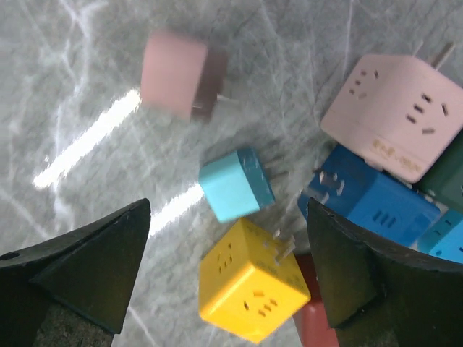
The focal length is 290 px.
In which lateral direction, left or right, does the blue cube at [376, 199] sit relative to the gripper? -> right
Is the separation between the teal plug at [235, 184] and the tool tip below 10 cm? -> yes
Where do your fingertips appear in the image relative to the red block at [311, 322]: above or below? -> above
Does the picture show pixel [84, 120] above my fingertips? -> yes
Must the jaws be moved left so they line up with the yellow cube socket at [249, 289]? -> no
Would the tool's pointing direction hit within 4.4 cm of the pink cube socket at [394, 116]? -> no
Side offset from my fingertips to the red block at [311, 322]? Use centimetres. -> right by 6.3
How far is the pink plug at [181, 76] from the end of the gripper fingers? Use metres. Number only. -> 0.071
